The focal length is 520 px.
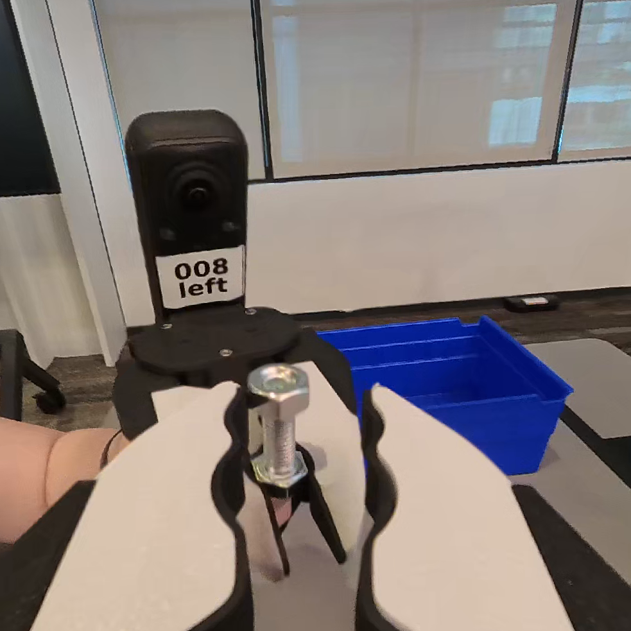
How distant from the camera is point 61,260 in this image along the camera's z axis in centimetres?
267.0

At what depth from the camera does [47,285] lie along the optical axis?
8.805 ft

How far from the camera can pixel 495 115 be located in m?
3.03

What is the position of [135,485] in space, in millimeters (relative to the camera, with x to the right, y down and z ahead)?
(-32, 31, 86)

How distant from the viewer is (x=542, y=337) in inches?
108.37

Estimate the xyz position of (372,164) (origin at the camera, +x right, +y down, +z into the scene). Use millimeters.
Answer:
(296, -746, 3027)

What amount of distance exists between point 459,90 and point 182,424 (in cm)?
316.9

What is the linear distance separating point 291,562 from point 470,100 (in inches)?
117.22

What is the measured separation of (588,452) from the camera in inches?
21.76

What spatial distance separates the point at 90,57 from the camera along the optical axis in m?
2.66

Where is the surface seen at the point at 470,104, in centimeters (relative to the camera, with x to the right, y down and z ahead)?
(79.2, -101.9, 300.0)

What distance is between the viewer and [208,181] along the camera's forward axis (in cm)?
21.5

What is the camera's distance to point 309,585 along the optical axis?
0.39m

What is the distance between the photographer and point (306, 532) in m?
0.45
